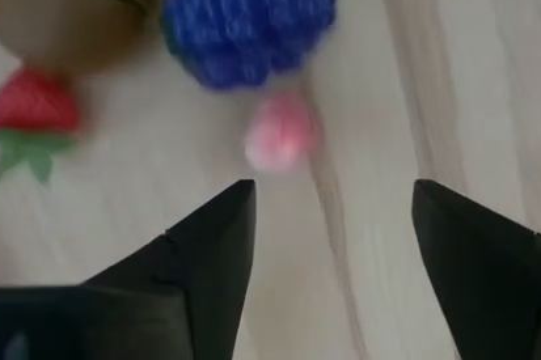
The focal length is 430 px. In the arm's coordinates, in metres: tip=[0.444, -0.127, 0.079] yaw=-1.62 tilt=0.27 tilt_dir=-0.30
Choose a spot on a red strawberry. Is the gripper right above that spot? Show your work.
Red strawberry: pixel (32, 106)
Going straight down, the gripper lands at: (310, 156)
Error right in the image ~ -0.103 m
Error up in the image ~ 0.024 m
Image right, in the arm's axes = (cos(yaw), sin(yaw)) = (cos(-1.62), sin(-1.62)) = (-0.049, -0.999)
Image up, in the arm's axes = (-sin(yaw), cos(yaw)) = (0.999, -0.049)
Move = error right * image right + error up * image up = -0.103 * (-0.049, -0.999) + 0.024 * (0.999, -0.049) = (0.029, 0.102) m
Goal = tip + move = (0.444, -0.127) + (0.029, 0.102) = (0.473, -0.025) m
Distance to move = sqrt(0.029**2 + 0.102**2) = 0.106 m
Lined up (within 0.02 m)? 0.106 >= 0.02, so no
